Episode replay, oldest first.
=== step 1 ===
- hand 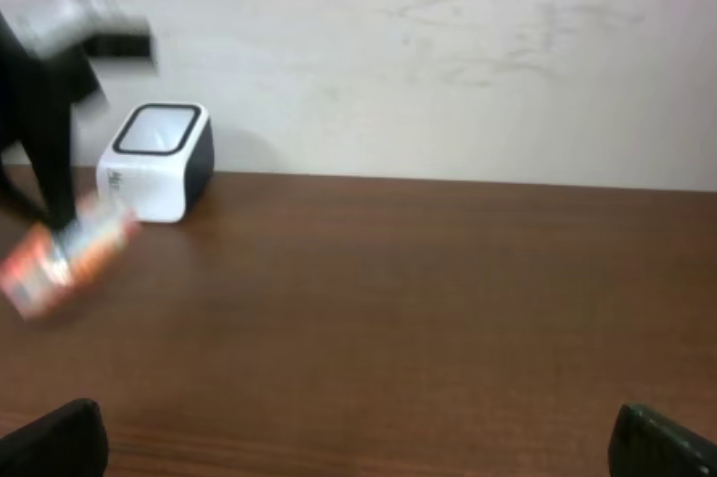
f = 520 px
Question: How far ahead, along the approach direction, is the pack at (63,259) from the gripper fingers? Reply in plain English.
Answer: Something like 184 mm.

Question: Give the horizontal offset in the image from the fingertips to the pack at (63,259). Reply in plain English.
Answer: About 163 mm to the left, I think.

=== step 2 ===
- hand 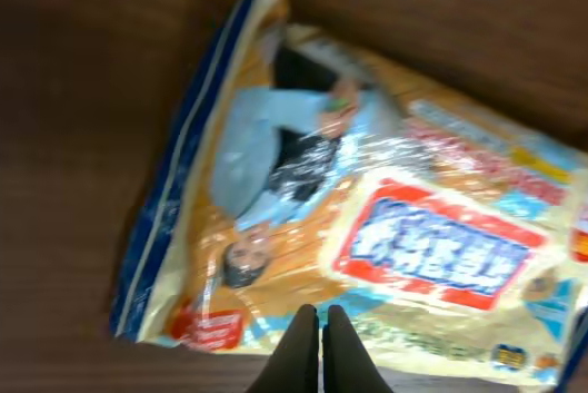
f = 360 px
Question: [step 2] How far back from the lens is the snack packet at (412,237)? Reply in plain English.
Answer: The camera is 135 mm from the snack packet at (412,237).

